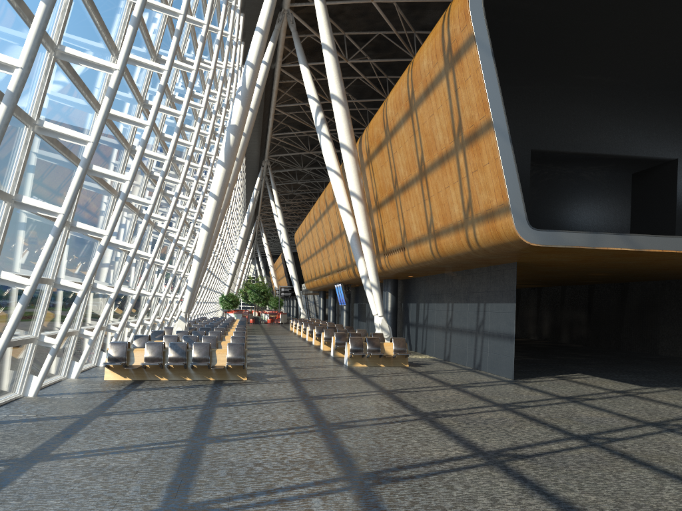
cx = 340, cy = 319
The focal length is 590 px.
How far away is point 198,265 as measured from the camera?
2097 cm

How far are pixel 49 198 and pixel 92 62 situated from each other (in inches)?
100

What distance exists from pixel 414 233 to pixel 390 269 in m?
4.16

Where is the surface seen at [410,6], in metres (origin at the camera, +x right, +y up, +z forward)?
(3.66, 16.43, 30.87)

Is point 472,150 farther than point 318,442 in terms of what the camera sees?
Yes

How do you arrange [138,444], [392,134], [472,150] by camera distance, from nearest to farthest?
[138,444], [472,150], [392,134]

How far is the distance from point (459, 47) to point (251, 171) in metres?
45.0

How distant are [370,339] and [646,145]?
33.9 ft

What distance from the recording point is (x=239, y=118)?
1991 centimetres

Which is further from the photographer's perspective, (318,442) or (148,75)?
(148,75)

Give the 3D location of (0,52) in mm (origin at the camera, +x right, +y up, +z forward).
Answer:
(-4105, 3227, 7090)

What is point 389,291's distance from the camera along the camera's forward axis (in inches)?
1015

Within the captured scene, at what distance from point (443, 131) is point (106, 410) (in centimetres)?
925

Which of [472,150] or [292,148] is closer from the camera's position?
[472,150]

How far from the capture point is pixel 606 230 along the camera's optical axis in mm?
20226

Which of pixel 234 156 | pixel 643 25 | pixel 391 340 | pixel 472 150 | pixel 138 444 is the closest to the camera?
pixel 138 444

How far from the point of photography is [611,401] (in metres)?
11.9

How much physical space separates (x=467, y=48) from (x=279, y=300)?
1934 inches

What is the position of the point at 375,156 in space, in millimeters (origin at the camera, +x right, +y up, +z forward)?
(1134, 5401, 19419)

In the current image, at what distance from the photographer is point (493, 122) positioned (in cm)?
1104

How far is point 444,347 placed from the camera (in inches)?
803

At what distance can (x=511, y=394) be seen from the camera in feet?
41.3

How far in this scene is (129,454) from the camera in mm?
7012
